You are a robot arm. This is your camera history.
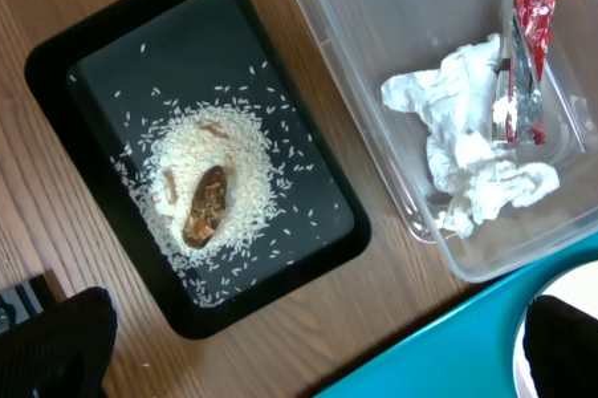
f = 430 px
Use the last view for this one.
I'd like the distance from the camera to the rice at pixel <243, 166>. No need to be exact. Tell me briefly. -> Maybe 38 centimetres.
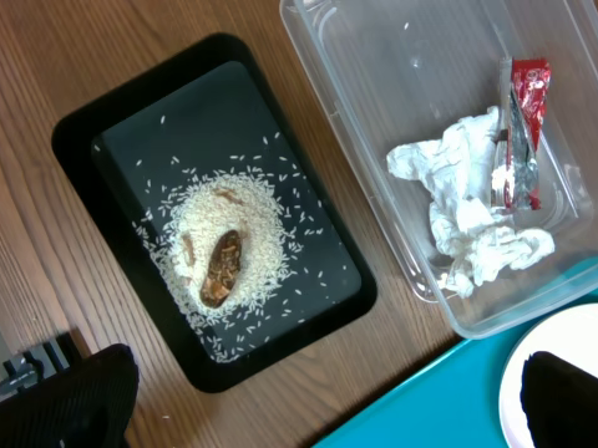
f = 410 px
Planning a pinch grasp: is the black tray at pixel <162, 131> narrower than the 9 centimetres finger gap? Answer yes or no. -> no
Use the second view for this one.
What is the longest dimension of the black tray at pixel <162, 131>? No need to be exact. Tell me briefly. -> 28 centimetres, roughly.
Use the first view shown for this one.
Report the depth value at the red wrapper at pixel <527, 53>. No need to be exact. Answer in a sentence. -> The red wrapper at pixel <527, 53> sits about 33 centimetres away.
